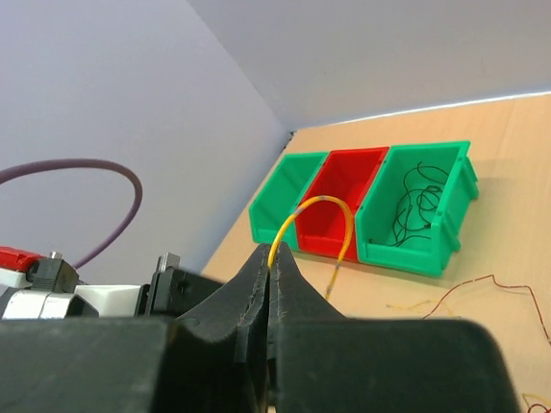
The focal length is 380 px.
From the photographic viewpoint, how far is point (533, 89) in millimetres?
588

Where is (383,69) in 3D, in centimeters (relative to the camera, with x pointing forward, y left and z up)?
(70.8, -20.4, 25.9)

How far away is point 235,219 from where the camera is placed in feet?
3.007

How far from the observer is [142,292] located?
0.206 meters

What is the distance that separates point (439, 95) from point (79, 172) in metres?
0.674

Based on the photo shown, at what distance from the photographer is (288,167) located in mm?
741

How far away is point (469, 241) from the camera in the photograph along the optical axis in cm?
48.7

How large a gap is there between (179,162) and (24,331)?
2.663 ft

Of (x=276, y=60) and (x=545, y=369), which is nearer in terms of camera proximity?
(x=545, y=369)

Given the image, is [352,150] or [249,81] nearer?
[352,150]

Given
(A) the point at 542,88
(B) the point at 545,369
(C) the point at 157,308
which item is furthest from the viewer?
(A) the point at 542,88

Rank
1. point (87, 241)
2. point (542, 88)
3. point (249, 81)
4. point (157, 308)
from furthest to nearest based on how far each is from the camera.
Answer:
point (249, 81) → point (87, 241) → point (542, 88) → point (157, 308)

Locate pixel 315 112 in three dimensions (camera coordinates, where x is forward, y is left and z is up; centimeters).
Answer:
(90.7, -9.7, 22.5)

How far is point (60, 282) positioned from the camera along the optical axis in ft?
0.547

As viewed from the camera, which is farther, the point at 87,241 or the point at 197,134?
the point at 197,134

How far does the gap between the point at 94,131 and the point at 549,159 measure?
0.737m

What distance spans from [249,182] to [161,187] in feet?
0.754

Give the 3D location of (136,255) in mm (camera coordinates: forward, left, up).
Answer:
(764, 278, -99)

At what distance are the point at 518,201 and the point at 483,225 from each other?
2.13 inches

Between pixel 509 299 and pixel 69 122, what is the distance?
725mm

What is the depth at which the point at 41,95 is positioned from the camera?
0.648m

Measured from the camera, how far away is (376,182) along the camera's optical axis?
54.3 cm

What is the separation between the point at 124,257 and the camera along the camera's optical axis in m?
0.749
